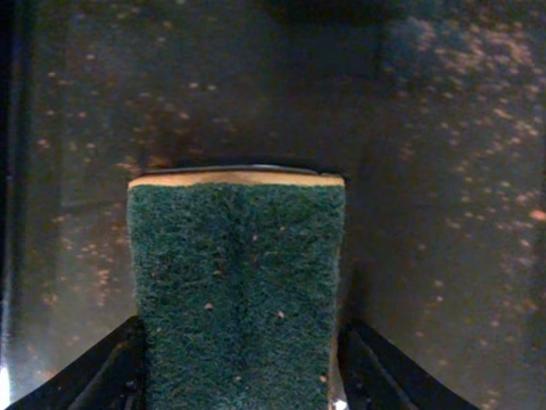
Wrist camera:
Report the depth value at the green sponge at (x=238, y=262). Tell me briefly. 83 mm from the camera.
Taking depth into account, what's the distance between the green sponge at (x=238, y=262) and pixel (x=187, y=295)? Tell me briefly. roughly 14 mm
Distance of pixel (x=355, y=335) from the lens? Tell me briefly. About 84 mm.
From where this photo was taken, how far away is pixel (x=59, y=275)? Answer in a sentence. I'd say 116 mm.
Identify whichever of pixel (x=187, y=295) and pixel (x=523, y=169) lies farther from the camera. Answer in a sentence. Pixel (x=523, y=169), it's more distant.
How far off is pixel (x=147, y=136) from whoever took this picture? Answer in a sentence. Its depth is about 114 mm.
Which is nearest the camera out of pixel (x=116, y=358) and pixel (x=348, y=230)? Answer in a sentence. Pixel (x=116, y=358) is closer.
How far is pixel (x=147, y=136) away from pixel (x=116, y=358)? Tell me briefly. Estimated: 69 mm.
